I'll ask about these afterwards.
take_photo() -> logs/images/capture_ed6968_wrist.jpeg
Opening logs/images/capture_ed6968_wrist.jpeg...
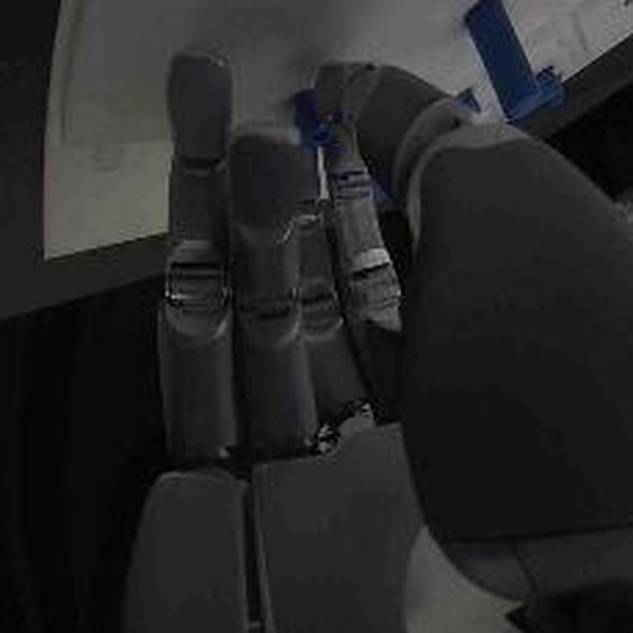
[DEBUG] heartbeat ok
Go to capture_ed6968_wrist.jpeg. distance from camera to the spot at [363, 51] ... 4.3 inches
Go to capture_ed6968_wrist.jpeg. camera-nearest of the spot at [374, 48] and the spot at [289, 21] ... The spot at [289, 21]
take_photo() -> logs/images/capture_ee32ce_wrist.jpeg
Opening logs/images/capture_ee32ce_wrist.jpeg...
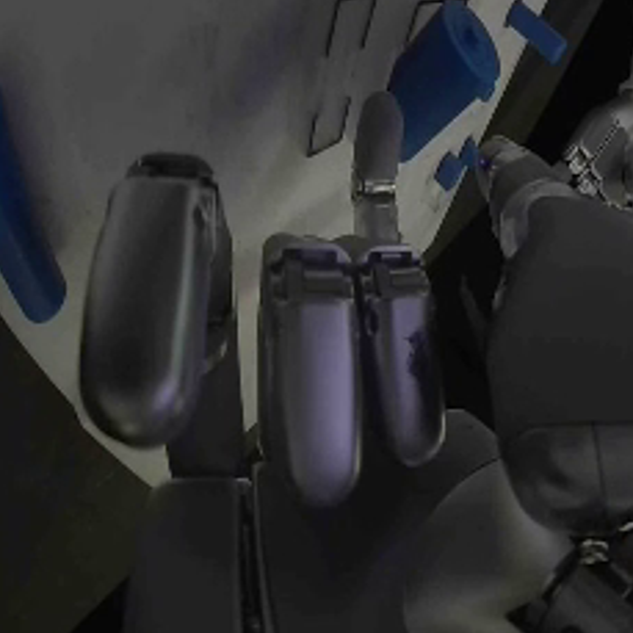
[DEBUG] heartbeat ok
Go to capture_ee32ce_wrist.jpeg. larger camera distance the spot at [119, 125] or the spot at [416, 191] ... The spot at [416, 191]
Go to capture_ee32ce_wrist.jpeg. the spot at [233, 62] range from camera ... 4.0 inches
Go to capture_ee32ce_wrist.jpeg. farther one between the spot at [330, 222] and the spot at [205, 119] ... The spot at [330, 222]
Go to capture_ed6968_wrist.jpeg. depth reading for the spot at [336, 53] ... 4.2 inches
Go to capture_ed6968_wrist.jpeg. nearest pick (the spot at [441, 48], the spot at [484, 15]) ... The spot at [484, 15]
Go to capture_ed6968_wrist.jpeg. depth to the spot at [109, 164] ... 5.2 inches
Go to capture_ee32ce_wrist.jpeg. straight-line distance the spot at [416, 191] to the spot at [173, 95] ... 9.1 inches
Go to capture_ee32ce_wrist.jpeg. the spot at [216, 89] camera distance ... 4.2 inches
